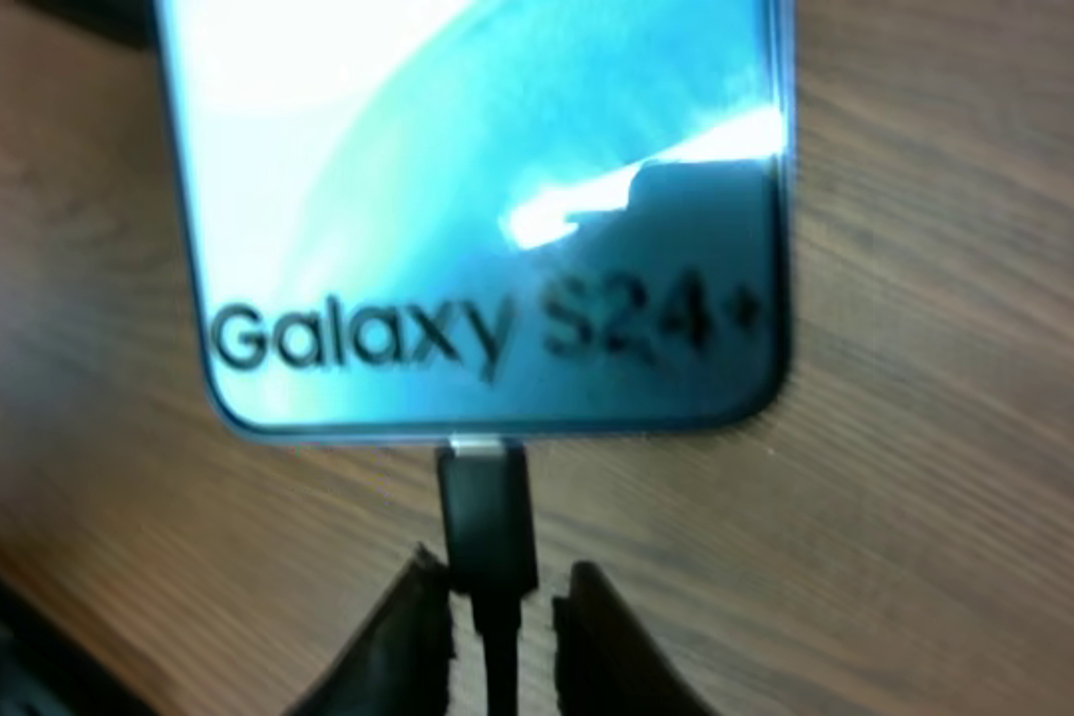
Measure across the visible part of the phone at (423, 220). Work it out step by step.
Actual size: about 7.2 cm
Endpoints: (185, 220), (788, 220)
Size in pixels = 788 - 185 = 603 px
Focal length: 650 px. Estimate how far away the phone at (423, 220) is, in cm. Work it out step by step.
Distance = focal length * actual size / size in pixels = 650 * 7.2 / 603 = 7.8 cm
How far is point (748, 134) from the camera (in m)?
0.068
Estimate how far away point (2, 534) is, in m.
0.341
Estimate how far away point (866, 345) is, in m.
0.209
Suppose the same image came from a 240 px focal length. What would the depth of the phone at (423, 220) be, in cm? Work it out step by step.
Distance = focal length * actual size / size in pixels = 240 * 7.2 / 603 = 2.9 cm
